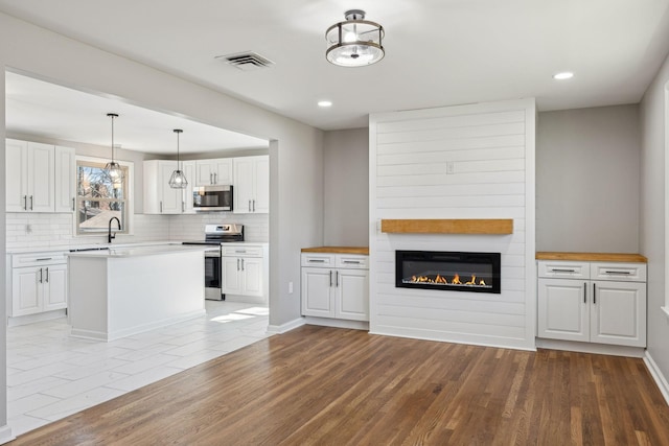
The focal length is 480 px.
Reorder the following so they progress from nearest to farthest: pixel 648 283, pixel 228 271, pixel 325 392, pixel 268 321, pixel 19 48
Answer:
pixel 19 48, pixel 325 392, pixel 648 283, pixel 268 321, pixel 228 271

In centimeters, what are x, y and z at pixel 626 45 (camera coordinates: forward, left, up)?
(333, -201, 122)

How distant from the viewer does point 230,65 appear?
3736 mm

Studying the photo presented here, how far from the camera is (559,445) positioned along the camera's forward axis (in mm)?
2727

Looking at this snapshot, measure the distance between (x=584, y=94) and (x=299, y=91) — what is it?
8.88 ft

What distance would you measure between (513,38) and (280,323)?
12.4 ft

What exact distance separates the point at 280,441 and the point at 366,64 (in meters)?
2.31

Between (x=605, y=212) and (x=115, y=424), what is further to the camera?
(x=605, y=212)

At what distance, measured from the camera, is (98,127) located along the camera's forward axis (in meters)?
6.19

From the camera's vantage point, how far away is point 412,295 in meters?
5.29

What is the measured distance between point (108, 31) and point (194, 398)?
8.34 feet

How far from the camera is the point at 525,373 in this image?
4.02 m

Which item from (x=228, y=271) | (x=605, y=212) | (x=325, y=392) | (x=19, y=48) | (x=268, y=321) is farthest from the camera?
(x=228, y=271)

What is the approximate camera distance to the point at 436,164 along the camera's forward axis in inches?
203

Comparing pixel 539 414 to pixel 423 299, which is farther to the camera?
pixel 423 299

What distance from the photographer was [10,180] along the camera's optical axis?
6082mm

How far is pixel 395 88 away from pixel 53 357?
4.04 m

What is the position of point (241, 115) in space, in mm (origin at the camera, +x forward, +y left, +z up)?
(4828, 924, 1075)

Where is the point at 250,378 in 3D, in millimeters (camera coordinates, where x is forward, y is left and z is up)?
(3896, 678, -1255)

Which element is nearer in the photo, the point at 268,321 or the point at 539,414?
the point at 539,414

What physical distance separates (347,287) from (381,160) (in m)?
1.54

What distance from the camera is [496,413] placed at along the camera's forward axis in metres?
3.18

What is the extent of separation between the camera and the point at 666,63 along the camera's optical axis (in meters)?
3.48
